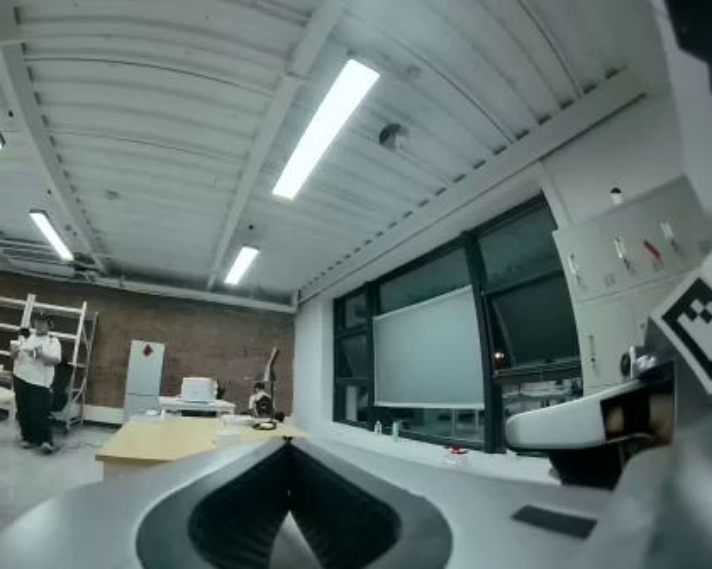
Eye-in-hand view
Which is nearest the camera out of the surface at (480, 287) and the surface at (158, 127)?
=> The surface at (158, 127).
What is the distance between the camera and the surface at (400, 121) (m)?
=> Roughly 1.93 m.
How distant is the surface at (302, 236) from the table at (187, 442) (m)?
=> Roughly 2.87 m.
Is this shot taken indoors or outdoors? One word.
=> Indoors
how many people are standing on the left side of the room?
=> One person
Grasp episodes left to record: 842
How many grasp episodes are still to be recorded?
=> 842 episodes
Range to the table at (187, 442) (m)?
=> Roughly 0.83 m.
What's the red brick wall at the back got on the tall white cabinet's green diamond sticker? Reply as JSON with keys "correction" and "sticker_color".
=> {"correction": "the diamond on the tall cabinet is red, not green", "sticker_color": "red"}
